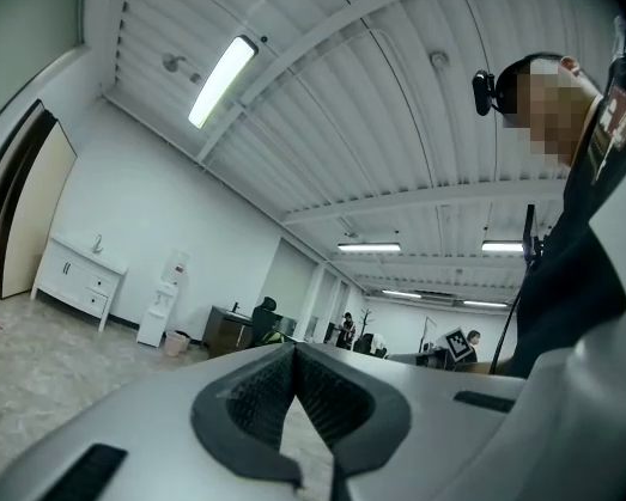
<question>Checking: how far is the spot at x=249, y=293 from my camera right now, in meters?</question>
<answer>About 3.29 metres.</answer>
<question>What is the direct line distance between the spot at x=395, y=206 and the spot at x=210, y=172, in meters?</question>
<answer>About 2.98 metres.</answer>
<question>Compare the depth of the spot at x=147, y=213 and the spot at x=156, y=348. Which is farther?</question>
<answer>The spot at x=147, y=213.</answer>
